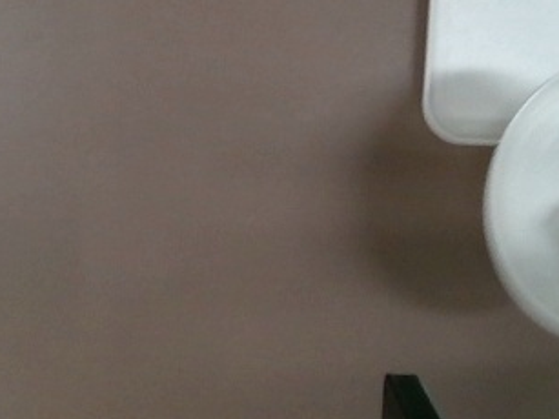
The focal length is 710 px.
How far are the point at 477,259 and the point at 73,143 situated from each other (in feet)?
1.16

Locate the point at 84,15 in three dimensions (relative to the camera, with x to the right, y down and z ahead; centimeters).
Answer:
(-15.2, -15.2, 53.1)

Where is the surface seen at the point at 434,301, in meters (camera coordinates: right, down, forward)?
(0.130, 0.077, 0.620)

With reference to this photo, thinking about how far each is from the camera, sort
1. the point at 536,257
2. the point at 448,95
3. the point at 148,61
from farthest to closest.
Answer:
1. the point at 448,95
2. the point at 148,61
3. the point at 536,257

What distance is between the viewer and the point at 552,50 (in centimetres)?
59.9

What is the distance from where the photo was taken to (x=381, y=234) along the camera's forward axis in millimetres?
602

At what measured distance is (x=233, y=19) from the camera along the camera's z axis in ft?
1.81

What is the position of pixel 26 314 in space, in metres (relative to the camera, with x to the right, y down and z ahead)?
(-0.204, 0.084, 0.559)

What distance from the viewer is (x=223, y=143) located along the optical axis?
0.57 metres

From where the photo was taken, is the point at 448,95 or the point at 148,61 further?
the point at 448,95

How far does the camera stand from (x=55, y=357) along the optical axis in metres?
0.57

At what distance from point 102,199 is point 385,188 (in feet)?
0.76

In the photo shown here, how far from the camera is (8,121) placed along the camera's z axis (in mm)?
533

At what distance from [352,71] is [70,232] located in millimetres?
262

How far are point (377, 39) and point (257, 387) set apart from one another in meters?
0.30

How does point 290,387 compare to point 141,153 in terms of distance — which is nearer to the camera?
point 141,153

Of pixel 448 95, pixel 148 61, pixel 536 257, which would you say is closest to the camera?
pixel 536 257

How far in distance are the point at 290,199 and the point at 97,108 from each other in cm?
17.2

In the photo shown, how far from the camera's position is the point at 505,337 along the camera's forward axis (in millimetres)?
637

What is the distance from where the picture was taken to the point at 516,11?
588mm

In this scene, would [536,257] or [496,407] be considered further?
[496,407]

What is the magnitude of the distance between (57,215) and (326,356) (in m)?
0.25

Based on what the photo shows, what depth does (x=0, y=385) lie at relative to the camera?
565mm
